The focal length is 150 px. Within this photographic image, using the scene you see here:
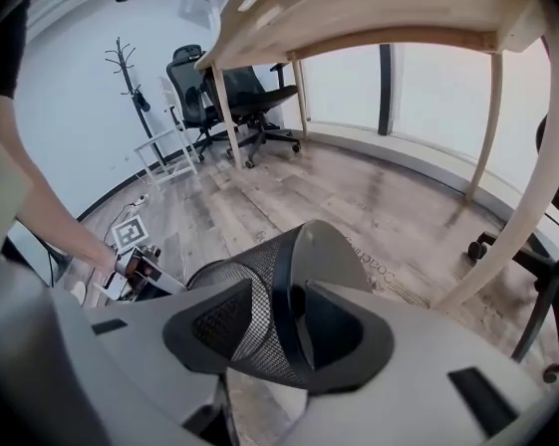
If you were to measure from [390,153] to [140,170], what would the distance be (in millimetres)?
2845

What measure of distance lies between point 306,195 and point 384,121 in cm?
88.4

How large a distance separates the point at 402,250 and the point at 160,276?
0.634 meters

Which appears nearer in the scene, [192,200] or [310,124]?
[192,200]

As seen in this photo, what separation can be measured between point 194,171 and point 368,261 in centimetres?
138.0

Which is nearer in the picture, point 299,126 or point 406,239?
point 406,239

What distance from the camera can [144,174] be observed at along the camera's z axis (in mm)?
1693

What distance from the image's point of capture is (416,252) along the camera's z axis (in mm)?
389

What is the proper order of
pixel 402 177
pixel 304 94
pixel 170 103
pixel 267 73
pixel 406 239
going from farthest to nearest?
pixel 304 94, pixel 267 73, pixel 170 103, pixel 402 177, pixel 406 239

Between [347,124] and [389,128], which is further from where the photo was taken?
[347,124]

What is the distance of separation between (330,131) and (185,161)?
1.466m

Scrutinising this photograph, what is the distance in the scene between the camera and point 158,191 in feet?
3.673

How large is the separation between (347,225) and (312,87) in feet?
5.094

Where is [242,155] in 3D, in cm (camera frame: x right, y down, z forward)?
(-31.6, -57.1, 119.0)

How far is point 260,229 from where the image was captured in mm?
595

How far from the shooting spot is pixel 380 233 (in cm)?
47.0

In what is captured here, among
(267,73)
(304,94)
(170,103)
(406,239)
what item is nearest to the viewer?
(406,239)

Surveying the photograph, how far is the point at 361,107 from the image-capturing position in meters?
0.951

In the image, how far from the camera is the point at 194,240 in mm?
616

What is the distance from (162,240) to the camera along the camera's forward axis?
65.5 cm

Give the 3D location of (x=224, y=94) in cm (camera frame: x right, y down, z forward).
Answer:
(-32.7, -75.6, 68.0)

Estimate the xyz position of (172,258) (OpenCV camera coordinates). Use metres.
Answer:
(-0.454, 0.158, 0.564)

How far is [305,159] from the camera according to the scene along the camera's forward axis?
0.963 metres
